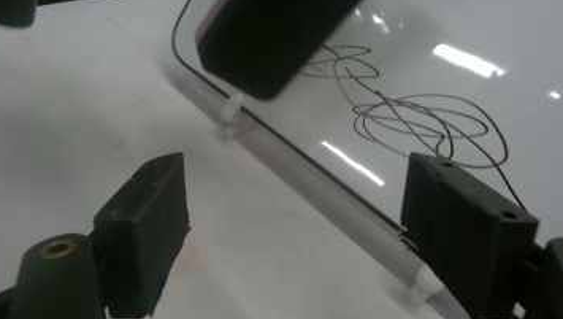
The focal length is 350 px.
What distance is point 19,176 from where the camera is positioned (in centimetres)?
22.1

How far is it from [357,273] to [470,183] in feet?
0.427

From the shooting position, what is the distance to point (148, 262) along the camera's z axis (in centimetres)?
7.2

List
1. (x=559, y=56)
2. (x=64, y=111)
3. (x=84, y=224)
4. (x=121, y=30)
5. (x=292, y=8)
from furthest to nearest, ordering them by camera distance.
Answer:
(x=121, y=30) > (x=64, y=111) > (x=84, y=224) > (x=559, y=56) > (x=292, y=8)

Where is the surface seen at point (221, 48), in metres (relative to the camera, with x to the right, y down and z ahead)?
(-0.028, -0.051, 0.157)

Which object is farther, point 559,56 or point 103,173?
point 103,173

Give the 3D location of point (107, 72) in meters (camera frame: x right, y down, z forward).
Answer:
(-0.166, -0.083, 0.319)

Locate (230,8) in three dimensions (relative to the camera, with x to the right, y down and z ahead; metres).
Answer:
(-0.022, -0.065, 0.146)

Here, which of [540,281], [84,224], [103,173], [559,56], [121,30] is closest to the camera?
[540,281]

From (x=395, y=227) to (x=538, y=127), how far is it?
82 mm

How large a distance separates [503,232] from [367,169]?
135mm

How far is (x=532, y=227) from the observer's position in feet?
0.226

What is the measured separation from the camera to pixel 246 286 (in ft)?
0.611

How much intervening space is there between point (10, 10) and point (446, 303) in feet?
0.852

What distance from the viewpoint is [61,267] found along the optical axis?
58mm

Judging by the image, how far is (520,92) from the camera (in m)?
0.172

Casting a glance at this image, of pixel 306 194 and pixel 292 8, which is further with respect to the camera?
pixel 306 194

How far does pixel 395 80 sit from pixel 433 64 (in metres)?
0.021

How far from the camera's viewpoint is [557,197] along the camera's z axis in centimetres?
16.0

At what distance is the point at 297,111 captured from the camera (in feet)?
0.760

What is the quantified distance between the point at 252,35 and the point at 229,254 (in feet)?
0.396

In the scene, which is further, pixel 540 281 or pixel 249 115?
pixel 249 115

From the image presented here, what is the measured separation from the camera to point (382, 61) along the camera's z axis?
20.9 centimetres
